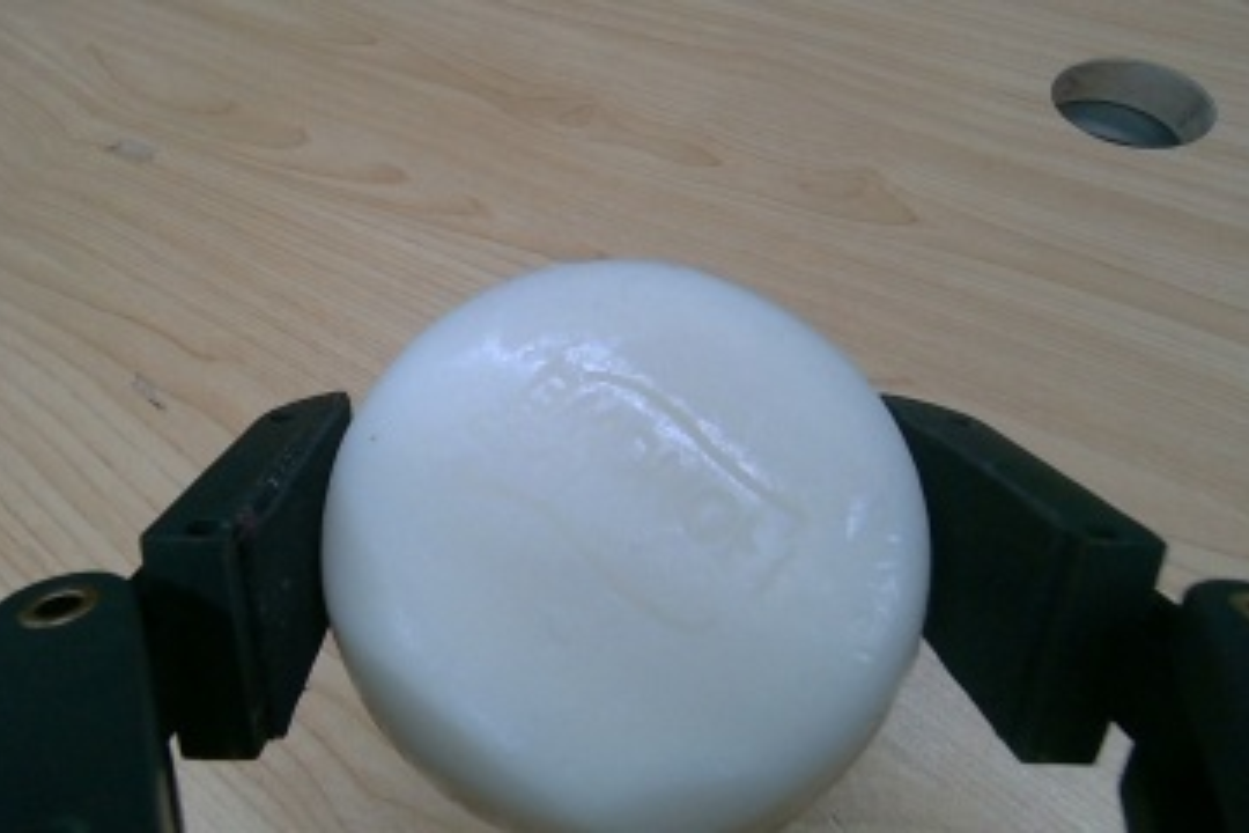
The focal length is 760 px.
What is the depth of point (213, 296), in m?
0.252
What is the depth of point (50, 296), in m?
0.260
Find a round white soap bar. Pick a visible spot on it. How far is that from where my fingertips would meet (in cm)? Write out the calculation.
Where the fingertips would meet: pixel (606, 460), depth ≈ 11.2 cm
Round white soap bar: pixel (626, 518), depth ≈ 7.5 cm
Forward = object depth - fingertip depth = 7.5 - 11.2 = -3.7 cm
Right of the fingertips ≈ -0.1 cm
Down from the fingertips ≈ 0.4 cm
Distance = √(forward² + right² + down²) = √((-3.7)² + (-0.1)² + 0.4²) = 3.7 cm
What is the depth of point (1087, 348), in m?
0.210
